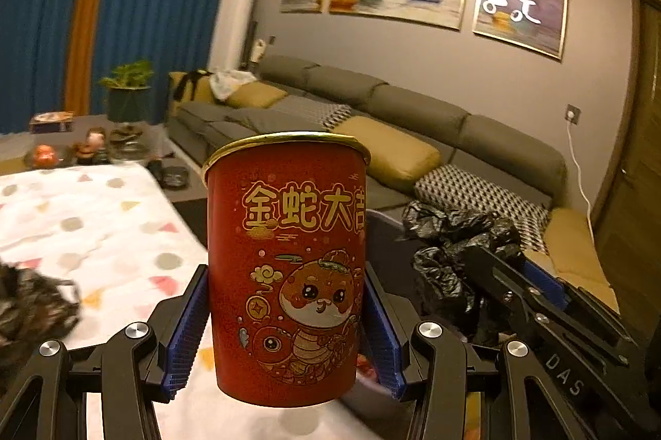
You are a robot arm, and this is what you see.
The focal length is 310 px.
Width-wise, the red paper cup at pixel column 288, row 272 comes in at 5 cm.
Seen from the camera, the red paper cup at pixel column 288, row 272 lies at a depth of 8 cm.
